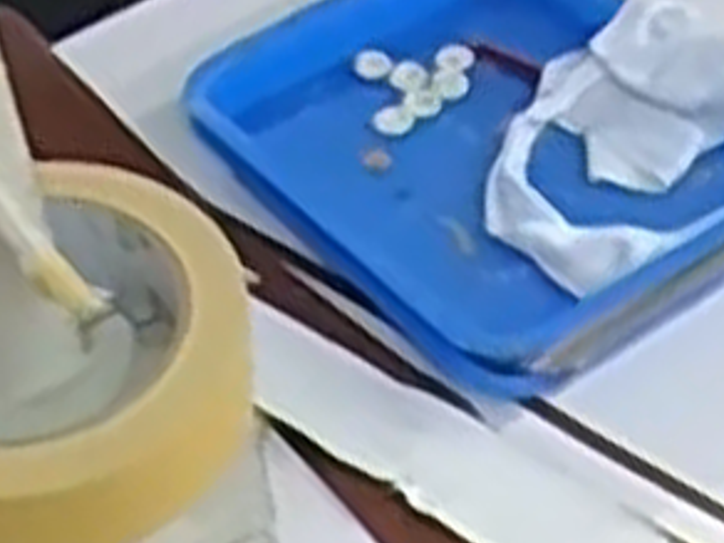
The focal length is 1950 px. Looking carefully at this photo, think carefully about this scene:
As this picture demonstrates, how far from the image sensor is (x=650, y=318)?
883 millimetres

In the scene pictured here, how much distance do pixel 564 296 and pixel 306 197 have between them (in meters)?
0.152

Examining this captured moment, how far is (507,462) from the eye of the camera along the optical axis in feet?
2.767

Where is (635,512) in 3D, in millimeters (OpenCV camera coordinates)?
(116, 101, 818)

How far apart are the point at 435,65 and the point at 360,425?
0.767 ft

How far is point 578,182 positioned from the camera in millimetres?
944

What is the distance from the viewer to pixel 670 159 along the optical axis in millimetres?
932

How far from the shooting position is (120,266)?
0.501m

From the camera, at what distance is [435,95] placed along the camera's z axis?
3.277ft

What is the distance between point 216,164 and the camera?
3.248ft

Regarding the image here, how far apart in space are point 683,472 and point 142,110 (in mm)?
368

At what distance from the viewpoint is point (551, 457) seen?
33.22 inches

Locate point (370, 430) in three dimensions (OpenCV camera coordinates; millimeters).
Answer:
(4, 70, 856)

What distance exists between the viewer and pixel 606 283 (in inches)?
34.53

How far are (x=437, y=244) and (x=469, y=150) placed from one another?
6.9 cm

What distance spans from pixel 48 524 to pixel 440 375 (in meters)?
0.444

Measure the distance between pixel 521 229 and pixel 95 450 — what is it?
0.481 metres

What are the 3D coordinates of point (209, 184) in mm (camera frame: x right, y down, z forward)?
(-76, -43, 983)
